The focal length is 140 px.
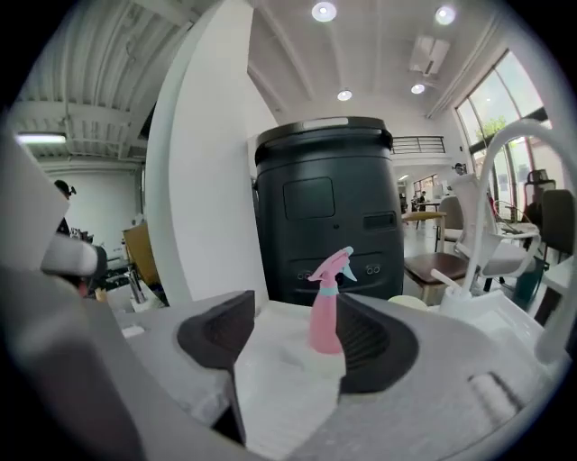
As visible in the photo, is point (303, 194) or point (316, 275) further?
point (303, 194)

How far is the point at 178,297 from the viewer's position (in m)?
0.21

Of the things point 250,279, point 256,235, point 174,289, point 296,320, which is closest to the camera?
point 174,289

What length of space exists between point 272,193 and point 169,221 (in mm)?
315

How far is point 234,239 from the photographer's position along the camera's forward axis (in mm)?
336

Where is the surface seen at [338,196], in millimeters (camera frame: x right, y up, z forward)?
(149, 99, 402)

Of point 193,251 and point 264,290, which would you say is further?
point 264,290

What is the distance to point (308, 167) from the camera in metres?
0.41

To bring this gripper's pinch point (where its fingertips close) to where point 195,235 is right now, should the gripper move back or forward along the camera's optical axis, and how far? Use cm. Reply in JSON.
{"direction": "forward", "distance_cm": 12.9}

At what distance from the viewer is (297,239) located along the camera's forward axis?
17.45 inches

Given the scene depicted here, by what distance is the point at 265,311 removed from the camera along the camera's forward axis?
349 mm

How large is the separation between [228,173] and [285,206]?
20.1 centimetres

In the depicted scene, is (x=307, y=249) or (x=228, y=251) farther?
(x=307, y=249)

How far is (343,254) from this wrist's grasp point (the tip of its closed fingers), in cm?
15.1

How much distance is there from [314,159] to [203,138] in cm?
31.5

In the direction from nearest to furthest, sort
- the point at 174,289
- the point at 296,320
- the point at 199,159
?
1. the point at 174,289
2. the point at 199,159
3. the point at 296,320

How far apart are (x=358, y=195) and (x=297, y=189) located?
0.627ft

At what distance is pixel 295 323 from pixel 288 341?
0.05 meters

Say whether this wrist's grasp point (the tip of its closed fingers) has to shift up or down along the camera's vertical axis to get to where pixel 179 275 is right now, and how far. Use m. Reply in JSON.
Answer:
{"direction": "down", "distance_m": 0.034}

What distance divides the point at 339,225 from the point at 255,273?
299 millimetres

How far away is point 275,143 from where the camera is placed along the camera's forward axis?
39.3cm

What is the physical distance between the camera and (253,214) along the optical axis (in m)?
0.41

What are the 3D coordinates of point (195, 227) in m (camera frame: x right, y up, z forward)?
(-0.186, 0.003, 0.236)

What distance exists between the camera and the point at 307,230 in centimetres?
43.1

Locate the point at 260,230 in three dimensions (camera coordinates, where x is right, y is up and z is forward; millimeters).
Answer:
(-113, -8, 504)

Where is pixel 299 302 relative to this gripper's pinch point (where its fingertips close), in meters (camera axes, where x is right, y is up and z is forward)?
(0.043, -0.223, 0.361)

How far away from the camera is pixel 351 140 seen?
0.38 meters
